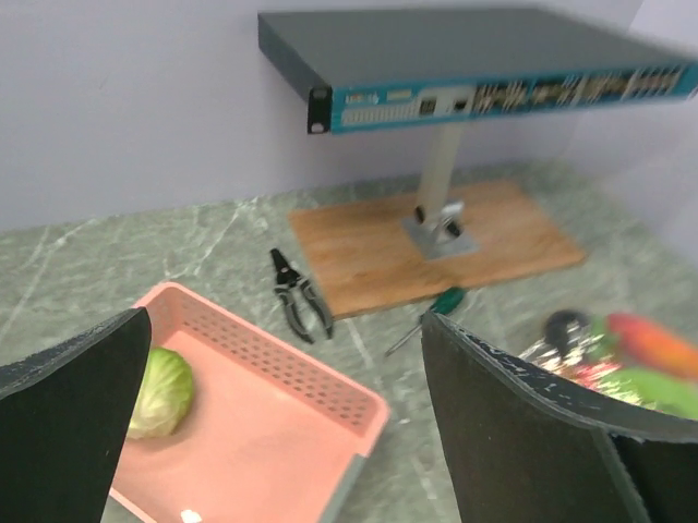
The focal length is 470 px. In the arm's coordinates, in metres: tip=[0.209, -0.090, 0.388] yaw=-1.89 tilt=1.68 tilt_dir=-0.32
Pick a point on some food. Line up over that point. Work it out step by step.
Food: pixel (168, 389)
Where the gripper would land: below the image
Gap right in the image ~ -0.110 m
Gap up in the image ~ 0.151 m
Image right, in the arm's axes = (cos(yaw), sin(yaw)) = (cos(-1.89), sin(-1.89)) = (-0.314, -0.949)
Image up, in the arm's axes = (-sin(yaw), cos(yaw)) = (0.949, -0.314)
Move = gap right * image right + gap up * image up = -0.110 * (-0.314, -0.949) + 0.151 * (0.949, -0.314) = (0.178, 0.057) m
Goal = tip + move = (0.209, -0.090) + (0.178, 0.057) = (0.387, -0.033) m
Distance to move = sqrt(0.178**2 + 0.057**2) = 0.187 m
Lined up already (within 0.02 m)? 0.187 >= 0.02, so no
